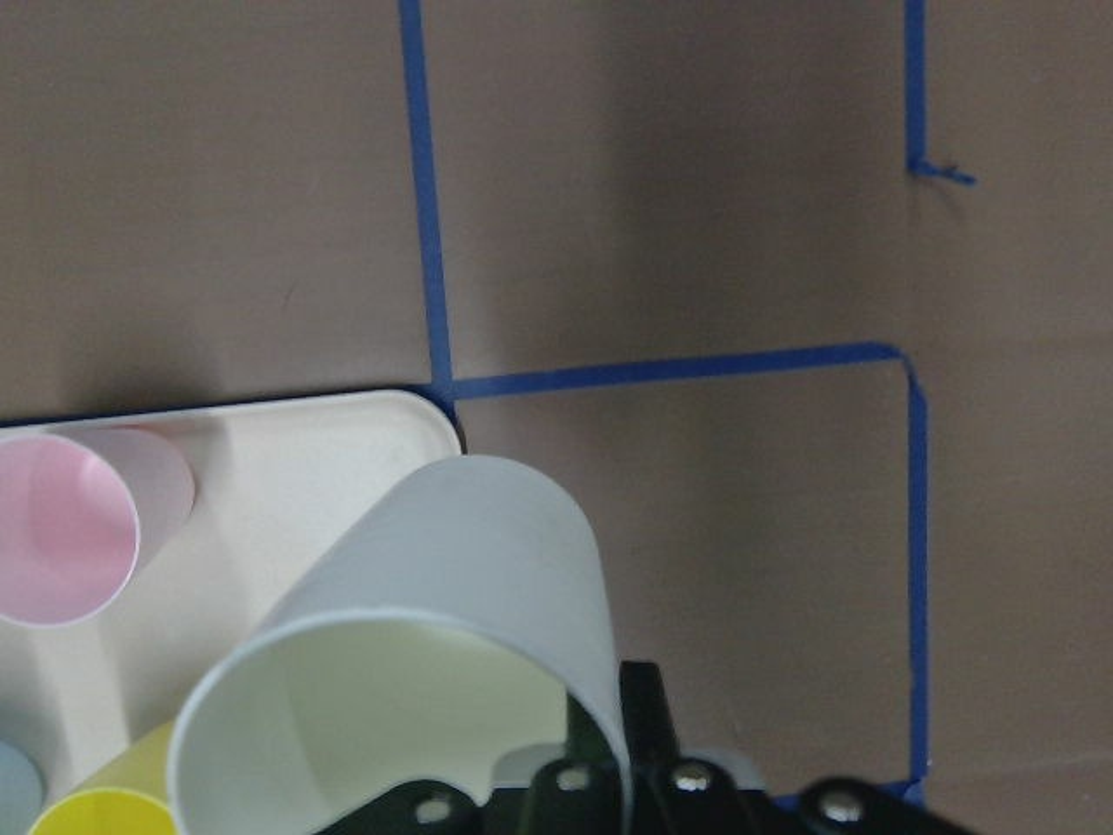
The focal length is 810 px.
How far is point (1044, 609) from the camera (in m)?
0.435
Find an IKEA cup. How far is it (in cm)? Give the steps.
Position in the image: (94, 500)
Edges: (97, 428), (97, 611)
Size in pixels = 611 − 428 = 183 px
Real size ≈ 7.9 cm
Distance = focal length × real size / size in pixels = 810 × 7.9 / 183 = 35.0 cm
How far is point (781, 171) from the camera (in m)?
0.401
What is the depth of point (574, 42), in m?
0.391
